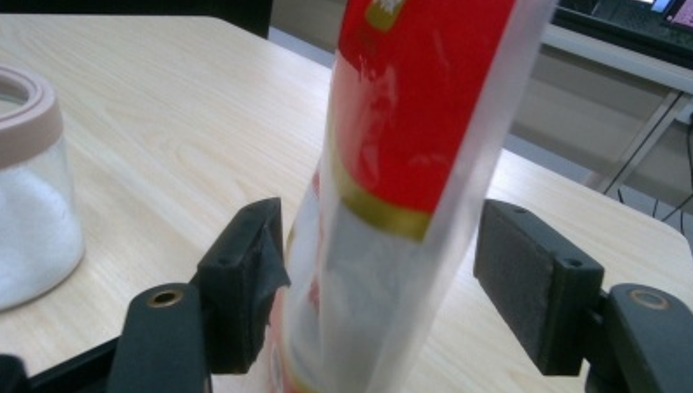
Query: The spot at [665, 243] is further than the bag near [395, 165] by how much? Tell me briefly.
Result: 31.1cm behind.
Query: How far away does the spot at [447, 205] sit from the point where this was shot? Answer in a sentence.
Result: The depth is 6.6cm.
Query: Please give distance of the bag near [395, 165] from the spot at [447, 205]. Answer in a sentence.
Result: The distance is about 1.2cm.
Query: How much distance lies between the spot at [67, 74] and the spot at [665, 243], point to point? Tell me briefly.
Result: Around 62.4cm.
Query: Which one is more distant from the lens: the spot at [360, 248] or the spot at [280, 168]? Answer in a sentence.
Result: I think the spot at [280, 168].
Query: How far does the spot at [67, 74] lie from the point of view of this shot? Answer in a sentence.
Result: It's roughly 37.7cm from the lens.
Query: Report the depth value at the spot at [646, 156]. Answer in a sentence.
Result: It's roughly 122.6cm from the lens.
